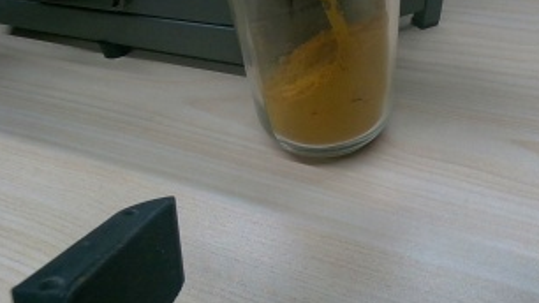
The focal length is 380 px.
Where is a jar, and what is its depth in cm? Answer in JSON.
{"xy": [314, 18], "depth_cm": 11.8}
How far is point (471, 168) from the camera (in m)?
0.155
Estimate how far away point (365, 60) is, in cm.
13.1
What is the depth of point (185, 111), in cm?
19.1
